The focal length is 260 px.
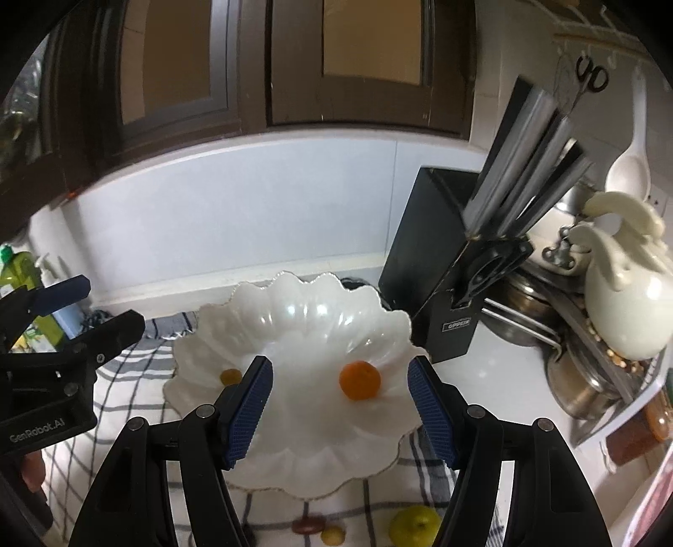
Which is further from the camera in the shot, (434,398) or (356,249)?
(356,249)

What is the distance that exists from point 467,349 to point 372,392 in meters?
0.158

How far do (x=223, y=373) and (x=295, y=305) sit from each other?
13.7 centimetres

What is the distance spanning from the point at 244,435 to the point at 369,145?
1.148 feet

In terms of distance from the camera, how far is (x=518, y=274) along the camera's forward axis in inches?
11.69

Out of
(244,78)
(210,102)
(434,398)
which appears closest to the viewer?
(434,398)

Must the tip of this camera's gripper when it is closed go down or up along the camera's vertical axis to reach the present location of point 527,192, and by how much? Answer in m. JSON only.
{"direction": "up", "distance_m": 0.112}

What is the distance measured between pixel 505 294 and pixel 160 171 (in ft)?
1.681

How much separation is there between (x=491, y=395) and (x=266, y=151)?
432mm

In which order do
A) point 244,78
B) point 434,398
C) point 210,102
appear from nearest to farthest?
point 434,398
point 244,78
point 210,102

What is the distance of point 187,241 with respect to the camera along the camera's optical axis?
1.101 feet

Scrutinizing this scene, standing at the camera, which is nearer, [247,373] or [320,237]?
[247,373]

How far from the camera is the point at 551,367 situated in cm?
28.0

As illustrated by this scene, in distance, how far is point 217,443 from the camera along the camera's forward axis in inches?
2.47

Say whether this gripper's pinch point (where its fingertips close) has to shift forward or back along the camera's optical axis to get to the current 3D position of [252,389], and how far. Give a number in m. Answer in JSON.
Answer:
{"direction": "back", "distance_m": 0.040}

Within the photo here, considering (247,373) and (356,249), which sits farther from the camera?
(356,249)

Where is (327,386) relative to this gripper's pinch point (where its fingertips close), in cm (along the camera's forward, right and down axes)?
(16.5, -1.8, 7.9)

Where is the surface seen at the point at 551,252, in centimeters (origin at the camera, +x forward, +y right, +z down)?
(25.5, 27.6, -4.8)

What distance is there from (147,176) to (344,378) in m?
0.367

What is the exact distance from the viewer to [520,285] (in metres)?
0.295

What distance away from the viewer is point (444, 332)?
0.963 feet

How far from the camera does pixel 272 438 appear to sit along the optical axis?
238 mm

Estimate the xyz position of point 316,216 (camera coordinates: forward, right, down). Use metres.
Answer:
(0.366, -0.036, -0.106)

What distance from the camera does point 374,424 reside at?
247mm

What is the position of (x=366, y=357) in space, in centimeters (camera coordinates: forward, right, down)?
(31.7, 3.2, 8.4)

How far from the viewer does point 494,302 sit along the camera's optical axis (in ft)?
1.031

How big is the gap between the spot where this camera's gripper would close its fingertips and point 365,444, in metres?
0.153
